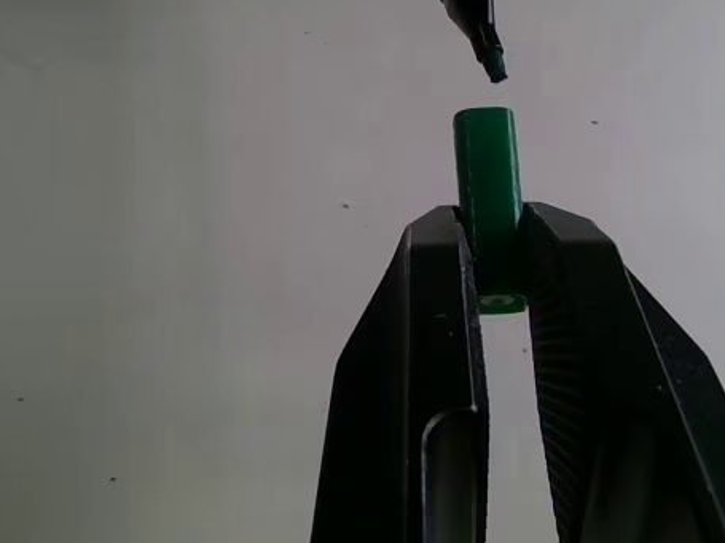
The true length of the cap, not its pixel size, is 3.3 centimetres.
